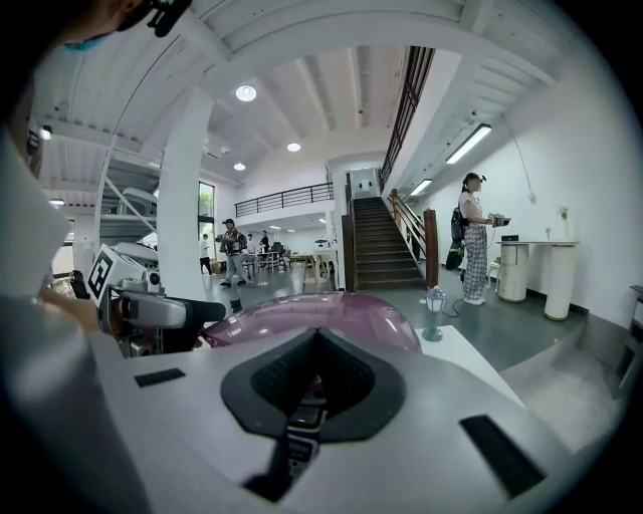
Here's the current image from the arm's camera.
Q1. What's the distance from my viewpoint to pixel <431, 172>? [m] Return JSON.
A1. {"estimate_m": 3.08}

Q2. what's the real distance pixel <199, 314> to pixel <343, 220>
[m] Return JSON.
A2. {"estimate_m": 2.36}

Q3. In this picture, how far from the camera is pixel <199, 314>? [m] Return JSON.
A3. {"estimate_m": 0.17}

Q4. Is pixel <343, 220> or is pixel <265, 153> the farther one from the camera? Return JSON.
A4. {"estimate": "pixel <265, 153>"}

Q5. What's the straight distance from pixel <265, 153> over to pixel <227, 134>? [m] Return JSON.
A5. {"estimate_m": 2.31}

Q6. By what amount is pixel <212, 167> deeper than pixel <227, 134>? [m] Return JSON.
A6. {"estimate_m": 1.02}

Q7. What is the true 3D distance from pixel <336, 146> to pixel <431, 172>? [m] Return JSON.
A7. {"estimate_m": 4.81}

